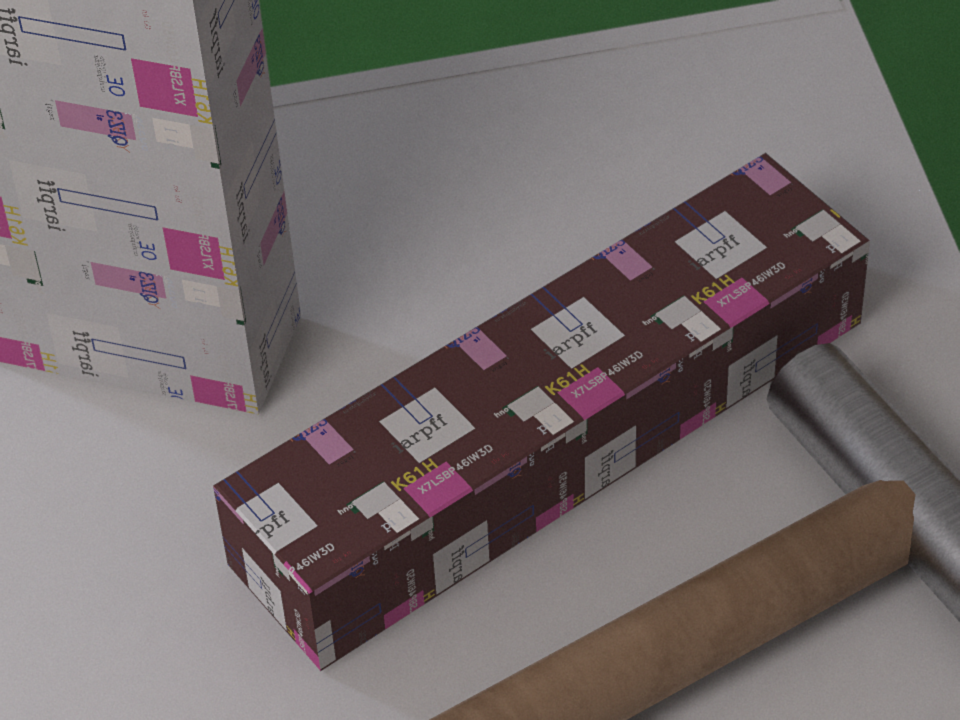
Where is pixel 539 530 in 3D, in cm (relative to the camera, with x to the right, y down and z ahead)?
(1.7, 4.9, 77.1)

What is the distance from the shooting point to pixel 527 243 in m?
0.842

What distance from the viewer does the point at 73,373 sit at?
31.94 inches

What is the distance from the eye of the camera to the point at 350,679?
2.431 ft

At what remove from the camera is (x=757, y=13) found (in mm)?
904

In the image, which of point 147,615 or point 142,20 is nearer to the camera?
point 142,20

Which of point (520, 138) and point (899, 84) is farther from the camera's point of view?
point (899, 84)

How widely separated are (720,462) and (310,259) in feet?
0.487

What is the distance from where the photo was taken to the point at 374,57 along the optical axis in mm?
1444

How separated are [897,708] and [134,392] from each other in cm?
24.6

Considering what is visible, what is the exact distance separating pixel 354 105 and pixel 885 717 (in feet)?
0.925

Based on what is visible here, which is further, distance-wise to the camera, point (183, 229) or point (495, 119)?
point (495, 119)

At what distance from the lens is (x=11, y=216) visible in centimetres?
76.1

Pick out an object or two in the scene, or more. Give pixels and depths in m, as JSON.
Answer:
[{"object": "box", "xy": [539, 408], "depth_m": 0.750}]

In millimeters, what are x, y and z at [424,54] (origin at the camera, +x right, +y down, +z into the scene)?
(-30, -163, 1444)

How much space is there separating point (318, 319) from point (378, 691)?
0.137 meters

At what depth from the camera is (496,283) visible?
83.2 centimetres

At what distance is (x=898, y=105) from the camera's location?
140.6cm
